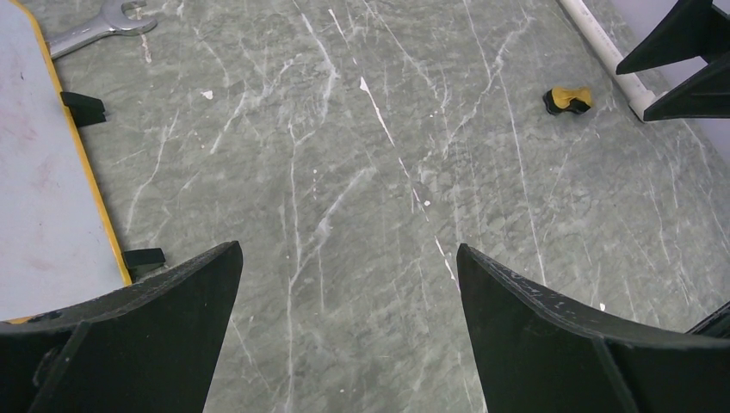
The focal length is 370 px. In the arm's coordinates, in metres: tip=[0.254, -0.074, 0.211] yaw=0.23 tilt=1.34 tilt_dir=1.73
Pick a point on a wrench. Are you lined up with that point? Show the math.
Wrench: at (110, 23)
Spot straight below the gripper: (289, 321)
Offset right in the image ≈ -0.210 m
Offset up in the image ≈ 0.276 m
Image right, in the arm's axes = (cos(yaw), sin(yaw)) = (cos(0.23), sin(0.23)) = (0.974, 0.228)
Image up, in the arm's axes = (-sin(yaw), cos(yaw)) = (-0.228, 0.974)
Move = offset right × image right + offset up × image up = -0.210 × (0.974, 0.228) + 0.276 × (-0.228, 0.974) = (-0.267, 0.221) m
Target = tip + move = (0.254, -0.074) + (-0.267, 0.221) = (-0.013, 0.147) m
Distance to move = √((-0.267)² + 0.221²) = 0.347 m
Lined up (within 0.02 m)? 0.347 ≥ 0.02, so no
